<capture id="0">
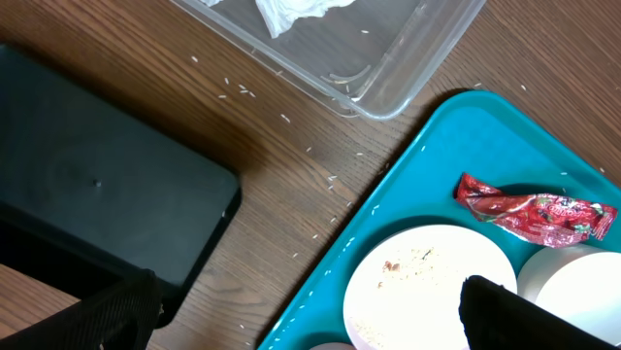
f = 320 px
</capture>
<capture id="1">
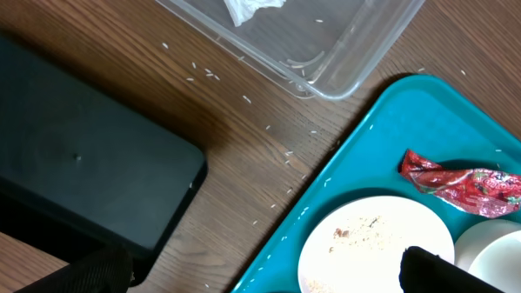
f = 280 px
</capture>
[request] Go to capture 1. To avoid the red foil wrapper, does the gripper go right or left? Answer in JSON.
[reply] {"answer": "left"}
